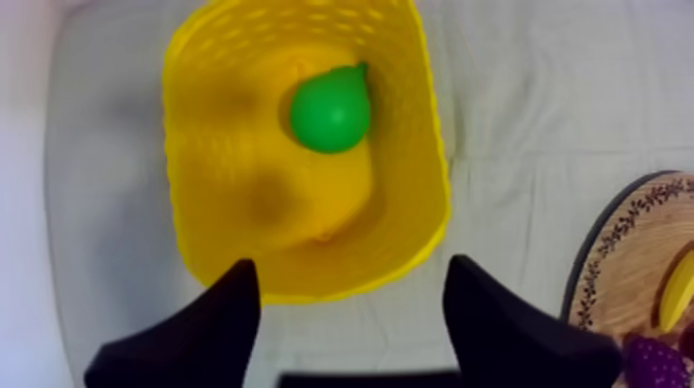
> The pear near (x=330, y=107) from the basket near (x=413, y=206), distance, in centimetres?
about 10.2 cm
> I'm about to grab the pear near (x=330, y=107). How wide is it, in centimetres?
about 6.7 cm
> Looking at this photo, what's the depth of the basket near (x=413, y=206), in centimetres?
about 30.7 cm
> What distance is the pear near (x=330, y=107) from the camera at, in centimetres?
about 31.3 cm
